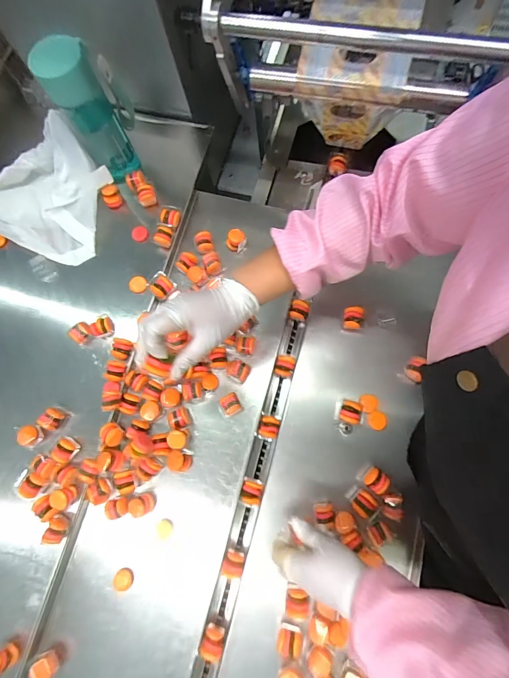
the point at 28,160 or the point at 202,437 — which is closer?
the point at 202,437

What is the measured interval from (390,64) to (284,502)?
2.097 feet

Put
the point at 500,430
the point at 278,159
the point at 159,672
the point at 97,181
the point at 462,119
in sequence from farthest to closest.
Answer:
the point at 278,159
the point at 97,181
the point at 159,672
the point at 462,119
the point at 500,430

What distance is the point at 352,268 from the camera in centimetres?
40.4

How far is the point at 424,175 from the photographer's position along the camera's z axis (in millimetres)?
298

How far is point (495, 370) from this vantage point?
8.99 inches

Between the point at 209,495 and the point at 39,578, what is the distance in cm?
26.8

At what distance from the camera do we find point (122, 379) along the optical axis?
0.553 m

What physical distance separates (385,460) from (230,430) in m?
0.251

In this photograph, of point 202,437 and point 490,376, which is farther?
point 202,437

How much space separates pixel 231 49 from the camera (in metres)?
0.481

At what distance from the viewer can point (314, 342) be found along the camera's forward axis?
1.921 ft

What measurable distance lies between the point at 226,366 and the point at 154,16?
0.605m

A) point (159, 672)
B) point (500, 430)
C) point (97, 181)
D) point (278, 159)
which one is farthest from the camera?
point (278, 159)

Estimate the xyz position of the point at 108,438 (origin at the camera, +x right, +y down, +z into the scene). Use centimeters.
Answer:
(-22.5, 15.2, 52.7)

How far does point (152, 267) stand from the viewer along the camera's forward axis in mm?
680

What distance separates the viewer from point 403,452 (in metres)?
0.545

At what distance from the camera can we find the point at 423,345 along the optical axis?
563 millimetres

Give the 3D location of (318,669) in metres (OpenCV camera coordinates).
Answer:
(0.085, 0.436, 0.453)

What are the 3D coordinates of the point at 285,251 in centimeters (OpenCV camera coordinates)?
(3.5, -9.8, 38.4)

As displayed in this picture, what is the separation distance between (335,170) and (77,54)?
44.2 cm

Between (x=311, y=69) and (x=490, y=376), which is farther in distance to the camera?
(x=311, y=69)

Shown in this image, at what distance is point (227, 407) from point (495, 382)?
1.239 ft
